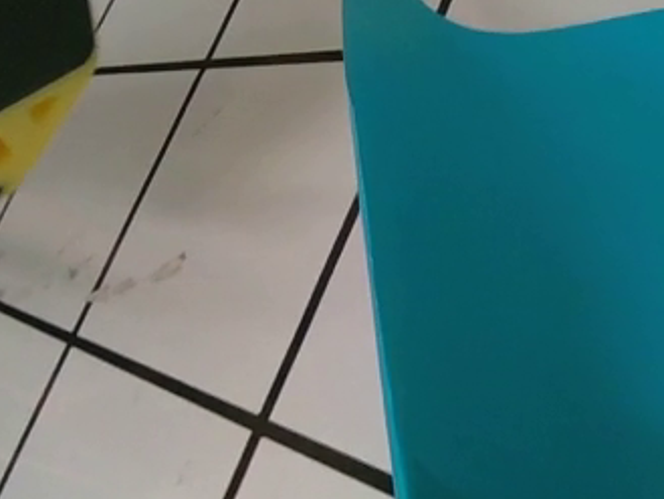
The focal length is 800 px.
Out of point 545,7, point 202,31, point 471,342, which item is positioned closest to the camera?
point 471,342

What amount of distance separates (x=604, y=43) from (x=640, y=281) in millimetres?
54

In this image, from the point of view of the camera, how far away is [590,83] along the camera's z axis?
0.156m

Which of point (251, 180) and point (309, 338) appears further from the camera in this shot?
point (251, 180)

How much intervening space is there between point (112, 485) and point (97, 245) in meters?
0.091

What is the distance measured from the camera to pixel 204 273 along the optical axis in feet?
0.735

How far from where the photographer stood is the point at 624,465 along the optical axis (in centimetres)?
11.9

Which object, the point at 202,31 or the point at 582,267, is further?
the point at 202,31

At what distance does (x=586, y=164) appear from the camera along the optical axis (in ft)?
0.485

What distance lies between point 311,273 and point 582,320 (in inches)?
3.03

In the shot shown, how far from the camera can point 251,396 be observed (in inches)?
7.43

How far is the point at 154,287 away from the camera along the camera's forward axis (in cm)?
23.8

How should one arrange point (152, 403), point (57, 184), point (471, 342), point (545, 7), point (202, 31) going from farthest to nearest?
point (57, 184) → point (202, 31) → point (152, 403) → point (545, 7) → point (471, 342)

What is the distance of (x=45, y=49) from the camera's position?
138 millimetres

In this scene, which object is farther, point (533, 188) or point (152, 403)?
point (152, 403)

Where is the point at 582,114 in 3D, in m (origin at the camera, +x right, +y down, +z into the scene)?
(0.048, -0.026, 0.153)

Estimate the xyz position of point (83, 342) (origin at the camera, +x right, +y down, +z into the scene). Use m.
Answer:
(-0.076, 0.029, 0.252)

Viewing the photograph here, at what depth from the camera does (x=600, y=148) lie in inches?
5.81

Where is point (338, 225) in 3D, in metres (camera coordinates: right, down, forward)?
(0.002, -0.006, 0.196)

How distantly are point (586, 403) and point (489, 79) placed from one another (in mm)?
72

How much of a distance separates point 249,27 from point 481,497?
0.191m

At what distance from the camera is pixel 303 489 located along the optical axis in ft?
0.541

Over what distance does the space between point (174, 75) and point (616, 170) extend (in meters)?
0.186
